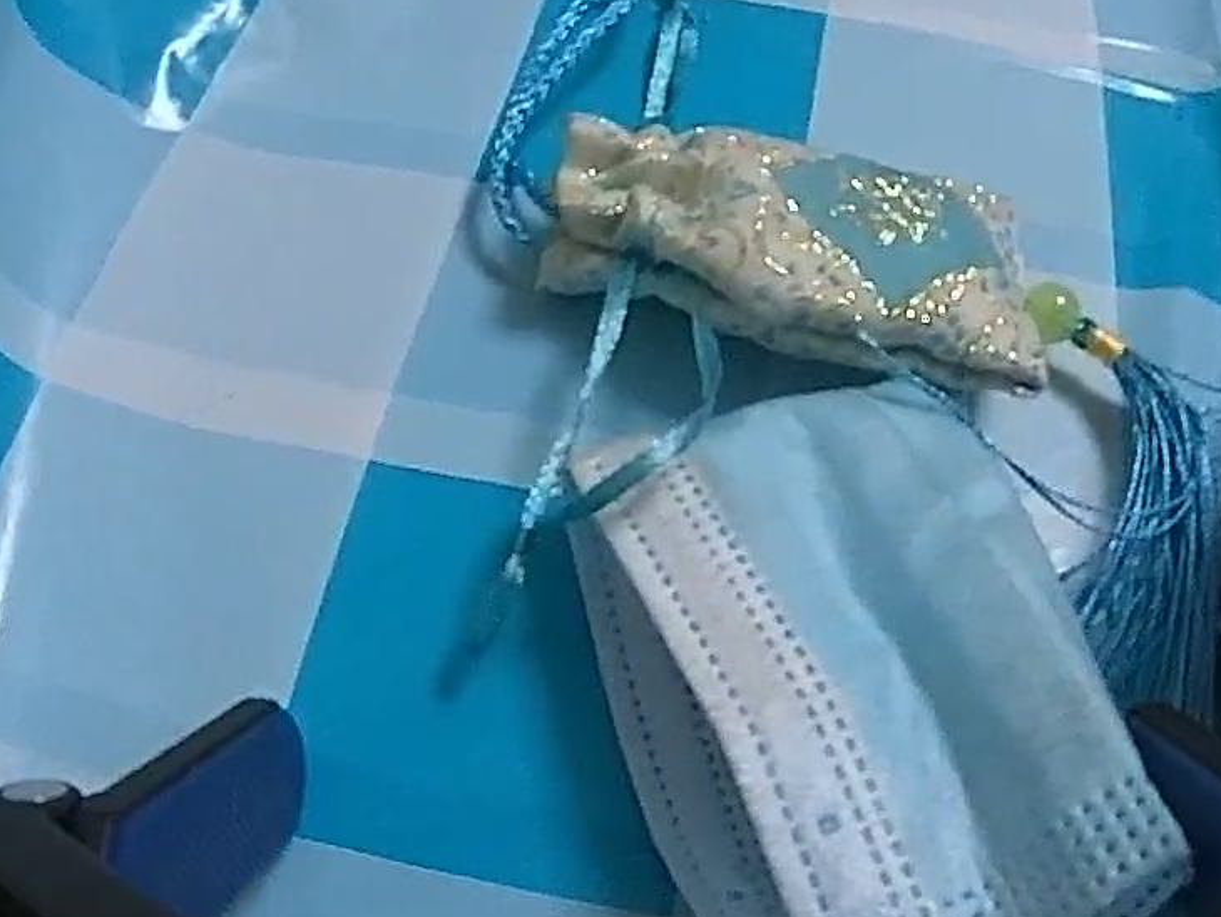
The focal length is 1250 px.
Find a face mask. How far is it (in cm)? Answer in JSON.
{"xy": [883, 762], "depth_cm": 12.8}
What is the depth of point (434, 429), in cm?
18.3
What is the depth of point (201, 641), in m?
0.16
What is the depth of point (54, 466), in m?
0.17
